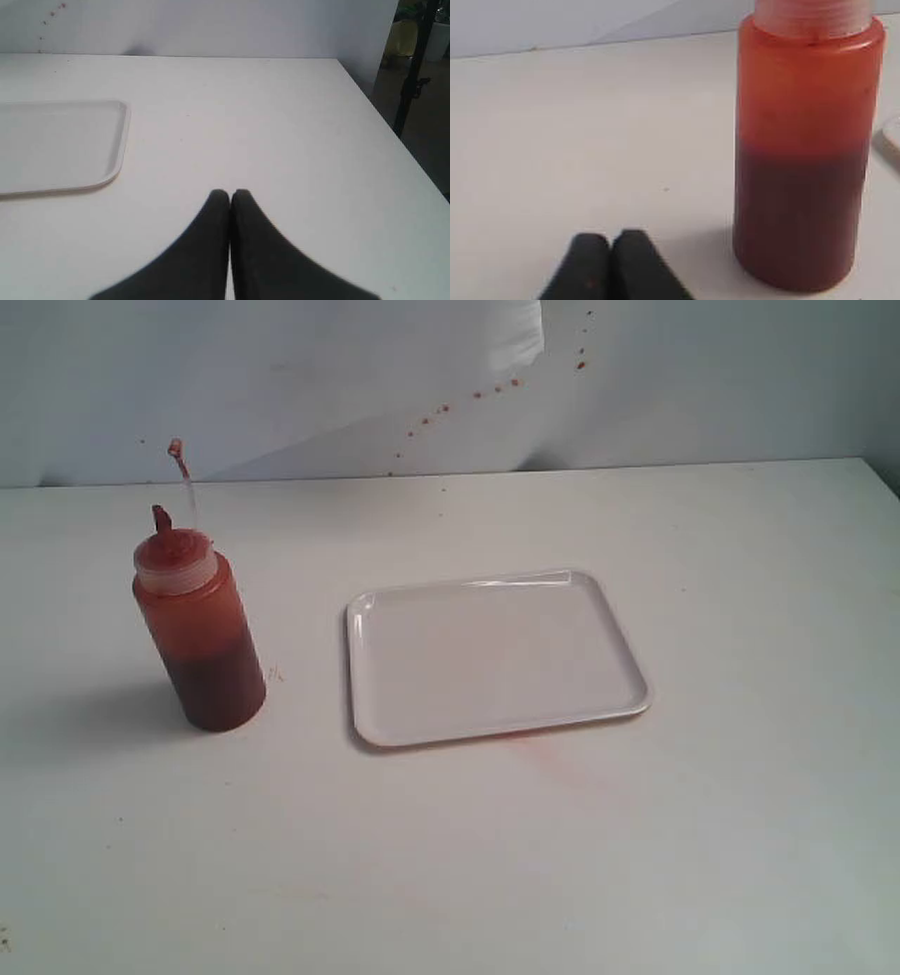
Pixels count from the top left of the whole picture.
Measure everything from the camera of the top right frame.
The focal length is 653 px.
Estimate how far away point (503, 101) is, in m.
0.601
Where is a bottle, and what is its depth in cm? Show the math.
Pixel: (807, 107)
Opposite edges: (736, 86), (876, 103)
Size in pixels = sqrt((876 - 736)^2 + (103 - 86)^2) = 141 px
True size: about 6.7 cm
Distance from the camera = focal length * true size / size in pixels = 653 * 6.7 / 141 = 31.0 cm
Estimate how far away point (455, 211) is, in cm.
45.8
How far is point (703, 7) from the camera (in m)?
0.706
